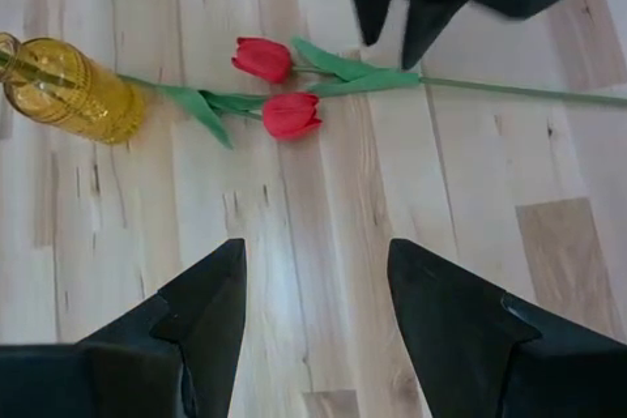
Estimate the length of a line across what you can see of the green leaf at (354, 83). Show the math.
True size ≈ 8.7 cm
Opposite edges: (308, 89), (419, 76)
Apparent size = √((419 - 308)² + (89 - 76)²) = 112 px
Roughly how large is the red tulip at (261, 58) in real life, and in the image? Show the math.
True size ≈ 4.4 cm
Opposite edges: (238, 51), (290, 68)
Apparent size = √((290 - 238)² + (68 - 51)²) = 55 px
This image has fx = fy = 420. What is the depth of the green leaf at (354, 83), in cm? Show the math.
Distance from the camera = focal length · true size / apparent size = 420 · 8.7 / 112 = 32.6 cm
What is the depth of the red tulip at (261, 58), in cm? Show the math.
Distance from the camera = focal length · true size / apparent size = 420 · 4.4 / 55 = 33.6 cm
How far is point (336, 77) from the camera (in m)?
0.342
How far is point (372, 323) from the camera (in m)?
0.313
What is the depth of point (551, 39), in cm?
30.9
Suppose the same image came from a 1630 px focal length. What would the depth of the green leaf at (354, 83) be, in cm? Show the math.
Distance from the camera = focal length · true size / apparent size = 1630 · 8.7 / 112 = 126.6 cm
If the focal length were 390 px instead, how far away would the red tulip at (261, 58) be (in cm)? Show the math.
Distance from the camera = focal length · true size / apparent size = 390 · 4.4 / 55 = 31.2 cm
